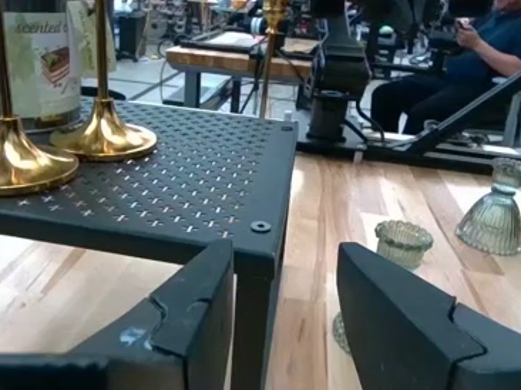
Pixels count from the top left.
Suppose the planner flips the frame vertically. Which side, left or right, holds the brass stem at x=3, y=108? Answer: left
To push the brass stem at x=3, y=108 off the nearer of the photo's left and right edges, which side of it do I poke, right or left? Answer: right
